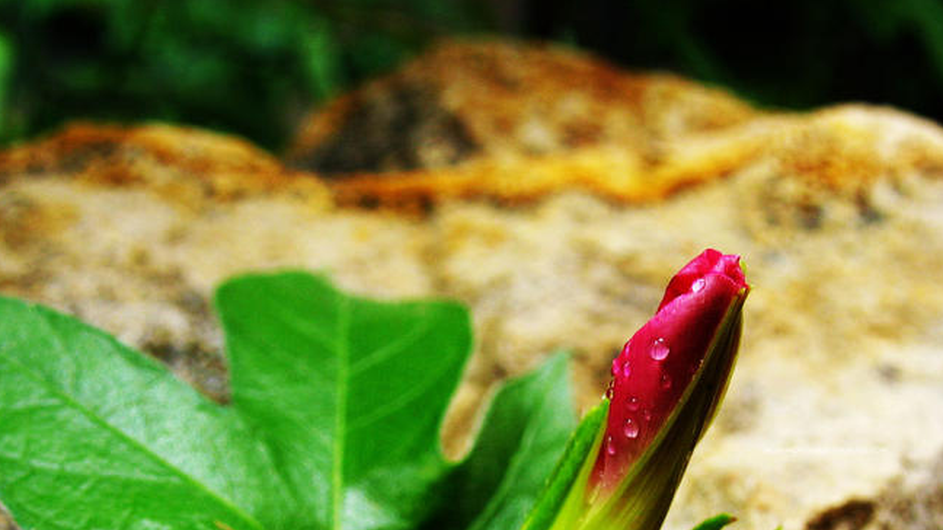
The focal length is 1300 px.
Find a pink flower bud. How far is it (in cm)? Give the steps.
Pixel: (670, 361)
Edge pixels: (593, 489), (729, 254)
Apparent size = √((729 - 593)² + (489 - 254)²) = 272 px
Real size ≈ 1.5 cm
Distance = focal length · real size / apparent size = 1300 · 1.5 / 272 = 7.2 cm
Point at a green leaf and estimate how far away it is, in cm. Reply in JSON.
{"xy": [249, 469], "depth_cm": 8.7}
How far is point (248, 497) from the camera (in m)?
0.086
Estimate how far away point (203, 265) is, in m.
0.121
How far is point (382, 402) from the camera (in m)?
0.094
